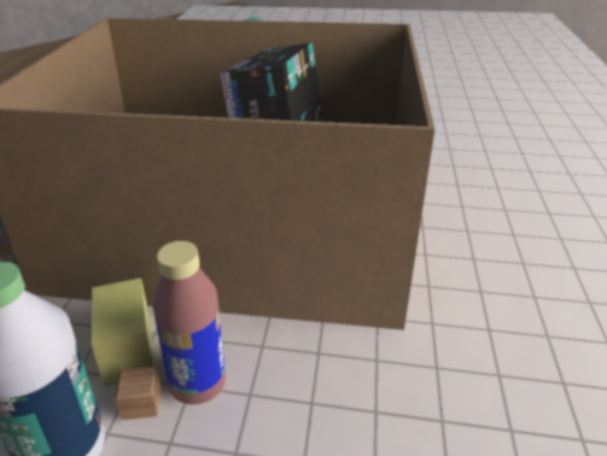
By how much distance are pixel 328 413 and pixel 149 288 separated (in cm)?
21.8

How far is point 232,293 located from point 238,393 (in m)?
0.10

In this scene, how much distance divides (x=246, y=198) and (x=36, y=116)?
19.3cm

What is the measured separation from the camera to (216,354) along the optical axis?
448 millimetres

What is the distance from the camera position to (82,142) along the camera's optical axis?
0.45 m

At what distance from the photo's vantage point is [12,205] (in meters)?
0.50

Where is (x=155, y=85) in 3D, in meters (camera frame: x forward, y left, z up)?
(0.723, 0.210, 0.202)

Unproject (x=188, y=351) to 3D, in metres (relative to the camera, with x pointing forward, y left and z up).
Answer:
(0.425, 0.092, -0.098)

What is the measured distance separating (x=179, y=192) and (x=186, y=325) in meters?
0.12

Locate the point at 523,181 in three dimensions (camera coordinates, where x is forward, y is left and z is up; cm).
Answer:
(76.5, -31.2, 6.7)

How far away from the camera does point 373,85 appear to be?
27.27 inches

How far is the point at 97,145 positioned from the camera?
0.45m

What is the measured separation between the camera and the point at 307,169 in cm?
43.8

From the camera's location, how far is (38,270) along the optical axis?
54.5 cm

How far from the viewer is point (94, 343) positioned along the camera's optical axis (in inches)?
17.51

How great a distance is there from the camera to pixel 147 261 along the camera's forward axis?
20.47 inches
